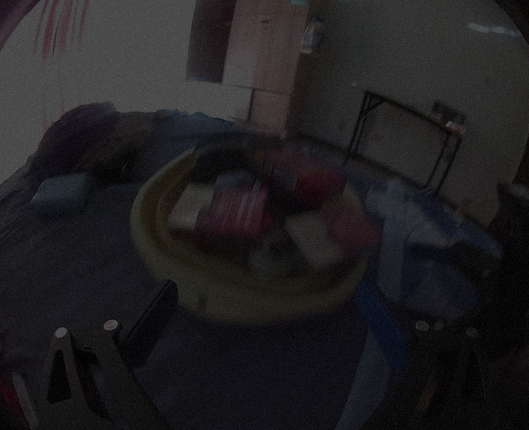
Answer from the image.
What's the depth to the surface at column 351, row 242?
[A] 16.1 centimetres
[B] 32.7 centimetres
[A]
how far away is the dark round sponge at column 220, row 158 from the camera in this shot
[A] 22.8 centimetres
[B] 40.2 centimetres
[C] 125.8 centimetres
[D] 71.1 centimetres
[A]
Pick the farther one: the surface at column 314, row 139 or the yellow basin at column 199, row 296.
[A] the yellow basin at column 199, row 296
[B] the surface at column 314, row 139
[B]
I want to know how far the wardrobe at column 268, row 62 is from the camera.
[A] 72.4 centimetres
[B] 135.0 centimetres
[B]
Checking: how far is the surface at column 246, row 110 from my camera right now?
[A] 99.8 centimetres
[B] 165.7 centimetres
[B]
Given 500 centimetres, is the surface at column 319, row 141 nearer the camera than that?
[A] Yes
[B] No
[A]
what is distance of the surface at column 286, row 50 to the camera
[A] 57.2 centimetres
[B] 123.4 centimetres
[B]
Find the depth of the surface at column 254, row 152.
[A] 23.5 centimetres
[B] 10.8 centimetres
[A]
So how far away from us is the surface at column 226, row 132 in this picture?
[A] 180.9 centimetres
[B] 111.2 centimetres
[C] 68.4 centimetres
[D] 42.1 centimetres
[D]
